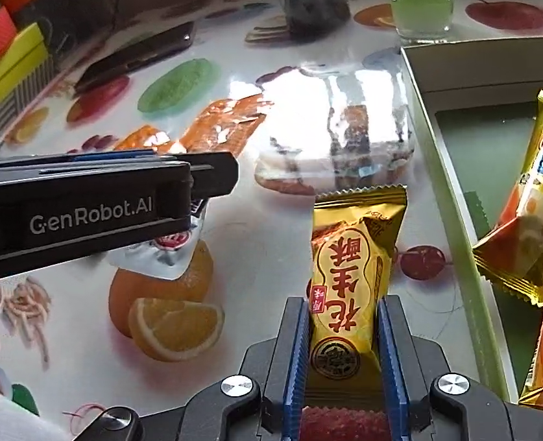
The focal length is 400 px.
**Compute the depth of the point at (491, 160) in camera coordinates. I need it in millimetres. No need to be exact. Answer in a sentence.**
It's roughly 187 millimeters from the lens.

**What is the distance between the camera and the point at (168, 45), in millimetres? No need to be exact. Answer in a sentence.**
The camera is 421 millimeters from the point at (168, 45).

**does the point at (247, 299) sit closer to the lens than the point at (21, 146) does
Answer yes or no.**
yes

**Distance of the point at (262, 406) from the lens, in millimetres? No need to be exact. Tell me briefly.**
Depth: 77 millimeters.

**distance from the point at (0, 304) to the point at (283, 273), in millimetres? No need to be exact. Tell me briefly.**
Roughly 214 millimeters.

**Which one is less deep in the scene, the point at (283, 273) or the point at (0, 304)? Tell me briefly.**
The point at (283, 273), I think.

